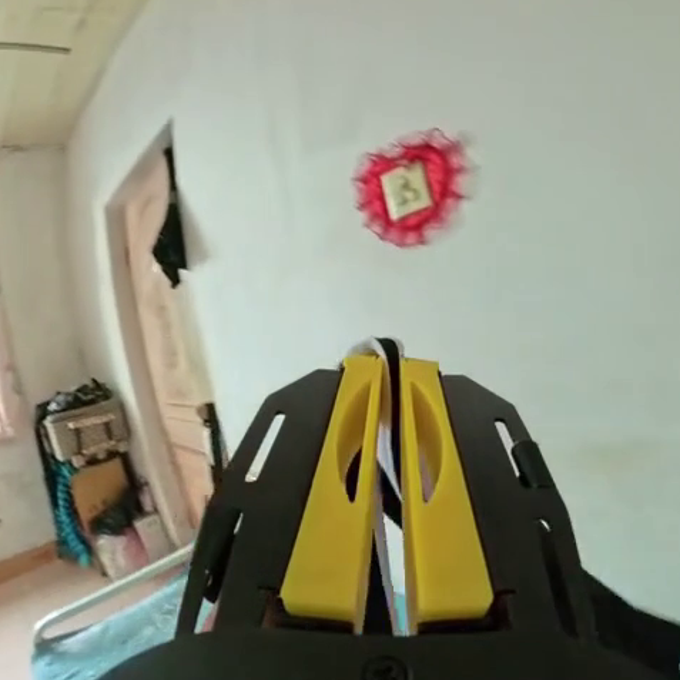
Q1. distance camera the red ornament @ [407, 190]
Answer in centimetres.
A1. approx. 80.4 cm

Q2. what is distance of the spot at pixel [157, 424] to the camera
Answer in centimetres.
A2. approx. 222.4 cm

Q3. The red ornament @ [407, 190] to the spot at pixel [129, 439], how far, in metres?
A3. approx. 2.382 m

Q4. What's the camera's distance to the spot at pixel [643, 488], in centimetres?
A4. approx. 54.1 cm

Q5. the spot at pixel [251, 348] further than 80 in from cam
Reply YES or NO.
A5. NO

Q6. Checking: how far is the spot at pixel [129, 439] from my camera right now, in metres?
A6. approx. 2.382 m

